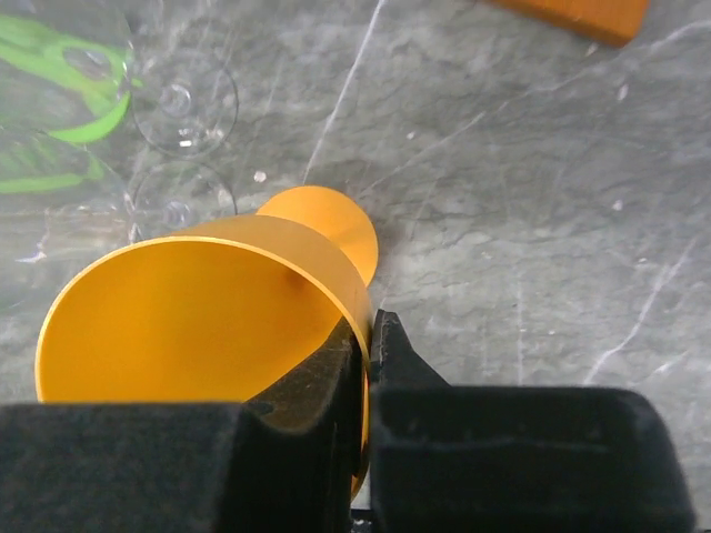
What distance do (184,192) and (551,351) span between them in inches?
10.10

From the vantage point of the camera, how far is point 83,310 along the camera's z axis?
0.13 m

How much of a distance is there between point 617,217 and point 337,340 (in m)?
0.24

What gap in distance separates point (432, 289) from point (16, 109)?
0.733ft

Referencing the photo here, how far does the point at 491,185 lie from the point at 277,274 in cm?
15.6

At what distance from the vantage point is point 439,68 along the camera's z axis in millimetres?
288

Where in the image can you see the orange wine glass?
(202,322)

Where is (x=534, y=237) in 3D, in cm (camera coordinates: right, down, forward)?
(11.2, -1.8, 29.2)

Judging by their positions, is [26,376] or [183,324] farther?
[26,376]

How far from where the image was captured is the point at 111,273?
136 millimetres

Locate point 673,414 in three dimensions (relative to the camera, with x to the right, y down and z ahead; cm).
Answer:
(20.5, 9.6, 29.3)

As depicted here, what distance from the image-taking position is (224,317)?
0.599ft

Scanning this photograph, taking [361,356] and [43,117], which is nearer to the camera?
[361,356]

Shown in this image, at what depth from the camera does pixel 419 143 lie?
0.29 meters

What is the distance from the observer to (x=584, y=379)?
11.75 inches

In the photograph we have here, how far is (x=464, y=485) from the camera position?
30 mm

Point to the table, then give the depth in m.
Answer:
(636, 222), 0.282 m

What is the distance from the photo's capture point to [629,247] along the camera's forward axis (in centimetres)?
28.5

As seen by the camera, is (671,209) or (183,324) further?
(671,209)
